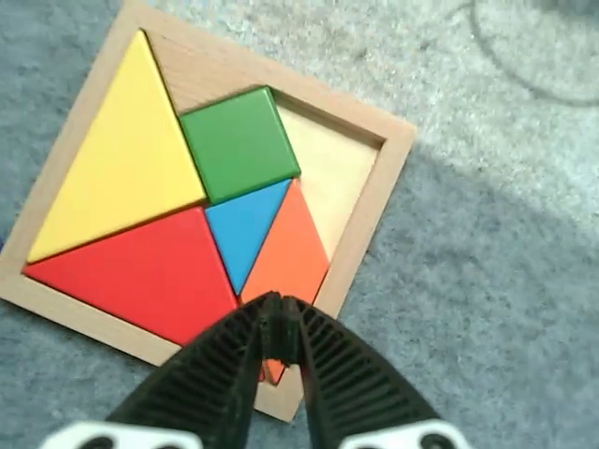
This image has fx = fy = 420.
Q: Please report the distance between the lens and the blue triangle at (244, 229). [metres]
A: Approximately 0.155 meters.
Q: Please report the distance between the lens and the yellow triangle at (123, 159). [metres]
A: Approximately 0.155 meters.
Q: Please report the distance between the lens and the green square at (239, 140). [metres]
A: Approximately 0.156 meters.
